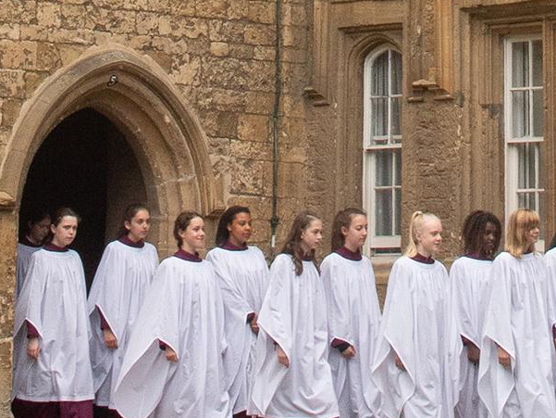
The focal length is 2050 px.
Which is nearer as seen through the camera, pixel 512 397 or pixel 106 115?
pixel 512 397

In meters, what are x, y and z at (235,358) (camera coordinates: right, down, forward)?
(-0.25, 0.88, 12.25)

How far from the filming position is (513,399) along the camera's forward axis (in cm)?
1104

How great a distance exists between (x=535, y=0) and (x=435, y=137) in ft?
3.86

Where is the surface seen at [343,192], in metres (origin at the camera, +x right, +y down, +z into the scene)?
(0.45, -0.12, 14.26)

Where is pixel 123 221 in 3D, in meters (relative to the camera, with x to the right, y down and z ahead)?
(-0.97, 0.08, 13.26)

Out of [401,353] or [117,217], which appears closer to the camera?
[401,353]

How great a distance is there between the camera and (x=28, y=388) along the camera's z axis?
1287cm

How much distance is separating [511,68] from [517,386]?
351cm

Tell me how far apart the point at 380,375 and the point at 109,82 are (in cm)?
298

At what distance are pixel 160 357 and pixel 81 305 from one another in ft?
3.19

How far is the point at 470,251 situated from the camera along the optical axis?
1150cm

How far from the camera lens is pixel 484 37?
13859mm

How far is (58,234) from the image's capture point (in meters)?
13.0

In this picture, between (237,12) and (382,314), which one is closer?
(382,314)

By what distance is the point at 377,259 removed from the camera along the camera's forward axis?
14.4 m

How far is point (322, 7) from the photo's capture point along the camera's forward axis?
14263 mm

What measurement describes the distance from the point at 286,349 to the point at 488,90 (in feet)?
10.0

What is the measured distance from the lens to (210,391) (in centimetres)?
1205

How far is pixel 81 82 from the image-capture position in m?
13.2

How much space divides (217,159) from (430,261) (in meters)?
2.53
